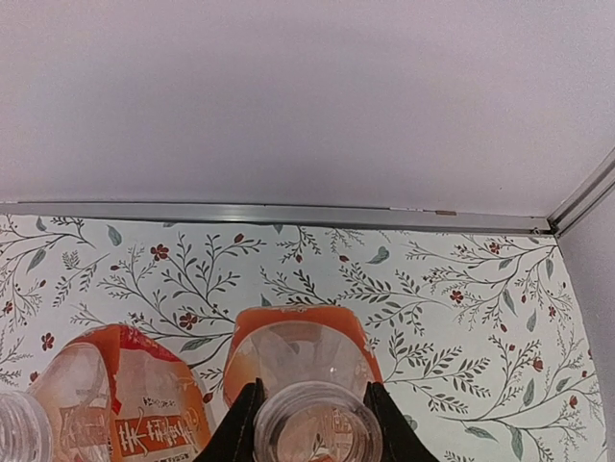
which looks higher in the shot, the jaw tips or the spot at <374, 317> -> the spot at <374, 317>
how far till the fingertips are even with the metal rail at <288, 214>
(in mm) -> about 250 mm
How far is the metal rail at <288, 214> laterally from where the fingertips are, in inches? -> left by 0.8 in
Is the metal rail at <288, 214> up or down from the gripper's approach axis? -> down
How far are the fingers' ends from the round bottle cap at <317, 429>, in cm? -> about 1.6 cm
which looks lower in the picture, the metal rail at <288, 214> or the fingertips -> the fingertips
